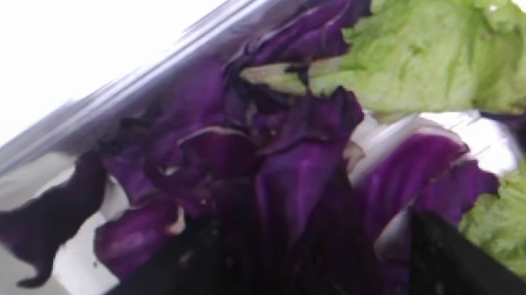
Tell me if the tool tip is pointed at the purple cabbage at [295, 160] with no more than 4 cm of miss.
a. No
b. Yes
b. Yes
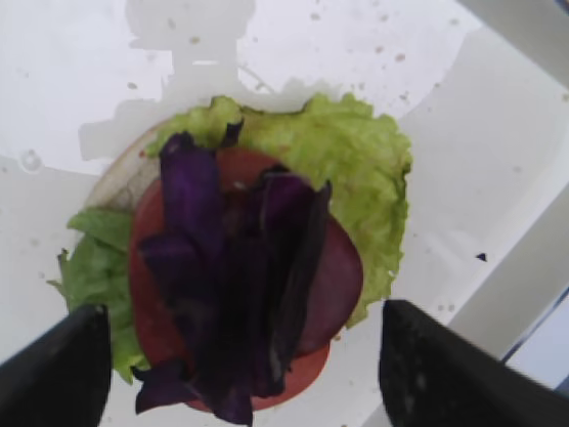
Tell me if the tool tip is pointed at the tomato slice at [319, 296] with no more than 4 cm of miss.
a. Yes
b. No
a. Yes
